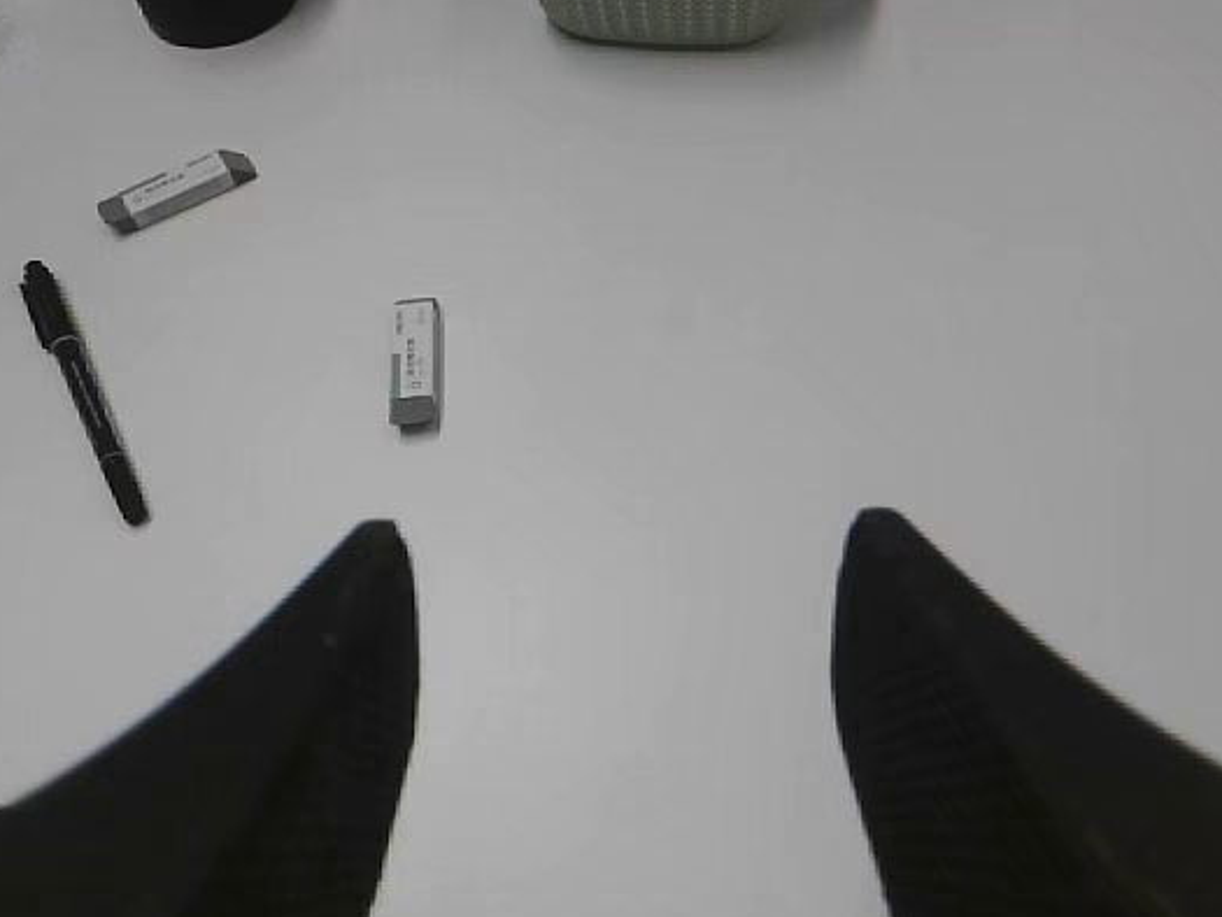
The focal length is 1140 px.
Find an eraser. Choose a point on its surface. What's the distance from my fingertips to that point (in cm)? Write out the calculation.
Where the fingertips would meet: at (629, 605), depth ≈ 12.1 cm
Eraser: at (219, 171), depth ≈ 48.6 cm
Forward = object depth − fingertip depth = 48.6 − 12.1 = 36.5 cm
Right of the fingertips ≈ -17.7 cm
Down from the fingertips ≈ -10.8 cm
Distance = √(forward² + right² + down²) = √(36.5² + (-17.7)² + (-10.8)²) = 42.0 cm
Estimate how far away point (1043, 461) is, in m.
0.389
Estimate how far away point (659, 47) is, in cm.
53.0
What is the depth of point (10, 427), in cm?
42.6
